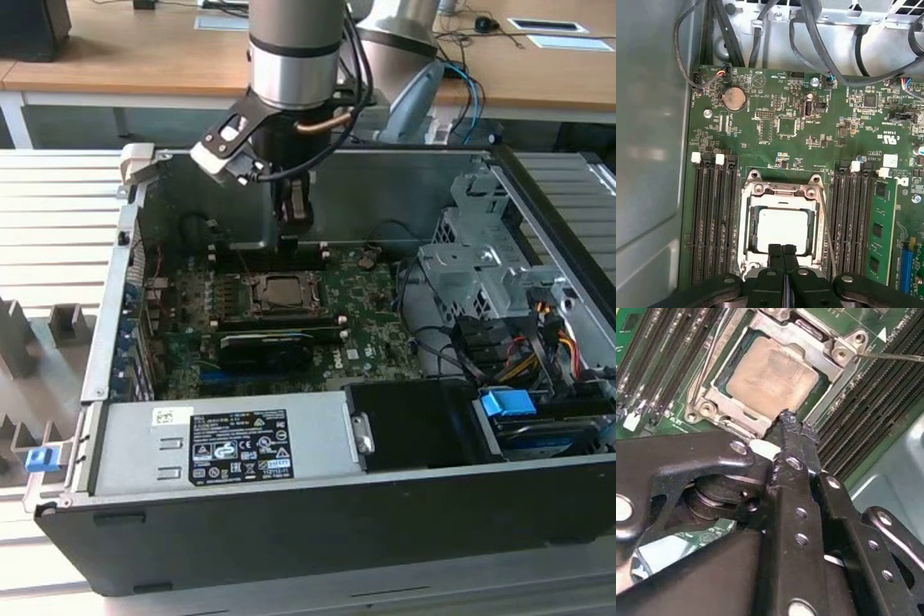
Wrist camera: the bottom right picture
[request] What is the distance between the camera and the spot at pixel (x=719, y=587)? (Unit: centimeters) No need to be exact.
[reply] 7 cm
[request] What is the distance between the camera and the spot at pixel (x=904, y=557)? (Unit: centimeters) No need to be exact.
[reply] 11 cm
[request] What is the distance between the camera and the spot at pixel (x=847, y=579)? (Unit: centimeters) No need to be exact.
[reply] 9 cm
[request] What is the distance between the camera and the spot at pixel (x=859, y=434)? (Unit: centimeters) No need to be exact.
[reply] 24 cm
[request] What is the distance between the camera and the spot at pixel (x=856, y=375)? (Unit: centimeters) No need to be exact.
[reply] 22 cm
[request] What is the distance between the camera and the spot at pixel (x=751, y=364)? (Unit: centimeters) No need to be exact.
[reply] 20 cm
[request] How far off is the spot at pixel (x=751, y=364) from the spot at pixel (x=904, y=557)? (Unit: centimeters) No need to be exact.
[reply] 14 cm
[request] is the camera less than 10 cm away from the spot at pixel (x=633, y=343)
[reply] No
